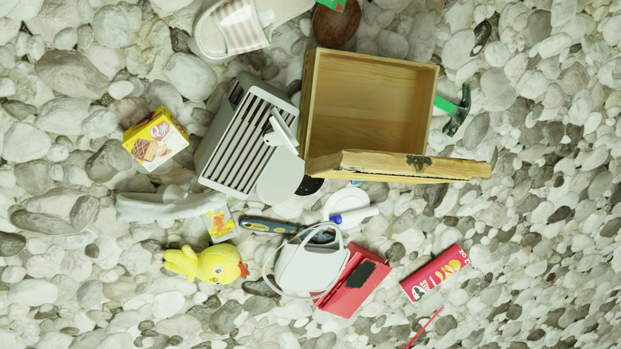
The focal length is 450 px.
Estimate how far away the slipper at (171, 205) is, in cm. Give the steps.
Edge pixels: (115, 206), (226, 197)
Real size across the line of sight ≈ 23.9 cm
Size in pixels = √((226 - 115)² + (206 - 197)²) = 111 px
Distance from the camera = focal length × real size / size in pixels = 450 × 23.9 / 111 = 96.9 cm
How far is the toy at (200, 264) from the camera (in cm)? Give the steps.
Edge pixels: (164, 268), (246, 264)
Real size across the line of sight ≈ 19.9 cm
Size in pixels = √((246 - 164)² + (268 - 264)²) = 82 px
Distance from the camera = focal length × real size / size in pixels = 450 × 19.9 / 82 = 109.2 cm
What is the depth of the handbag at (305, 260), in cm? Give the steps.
Edge pixels: (264, 280), (341, 234)
Real size across the line of sight ≈ 23.5 cm
Size in pixels = √((341 - 264)² + (280 - 234)²) = 90 px
Distance from the camera = focal length × real size / size in pixels = 450 × 23.5 / 90 = 117.5 cm
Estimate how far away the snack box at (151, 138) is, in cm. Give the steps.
Edge pixels: (132, 155), (179, 122)
Real size across the line of sight ≈ 11.9 cm
Size in pixels = √((179 - 132)² + (155 - 122)²) = 57 px
Distance from the camera = focal length × real size / size in pixels = 450 × 11.9 / 57 = 93.9 cm
